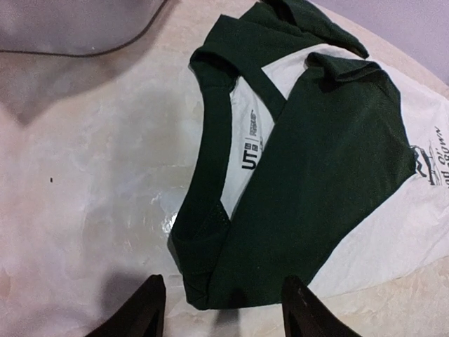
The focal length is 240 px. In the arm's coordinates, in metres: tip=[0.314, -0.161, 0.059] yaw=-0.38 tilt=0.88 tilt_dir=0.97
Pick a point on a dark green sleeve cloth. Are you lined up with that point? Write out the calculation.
Dark green sleeve cloth: at (337, 156)
Going straight down, the gripper lands at: (201, 281)
Offset right in the image ≈ 0.126 m
Offset up in the image ≈ 0.103 m
Image right, in the arm's axes = (cos(yaw), sin(yaw)) = (cos(-0.38), sin(-0.38)) = (0.929, -0.371)
Image up, in the arm's axes = (-sin(yaw), cos(yaw)) = (0.371, 0.929)
Move = offset right × image right + offset up × image up = 0.126 × (0.929, -0.371) + 0.103 × (0.371, 0.929) = (0.155, 0.049) m
New position = tip + move = (0.314, -0.161) + (0.155, 0.049) = (0.469, -0.112) m
Length of the move = √(0.155² + 0.049²) = 0.163 m
Lined up (within 0.02 m)? 0.163 ≥ 0.02, so no
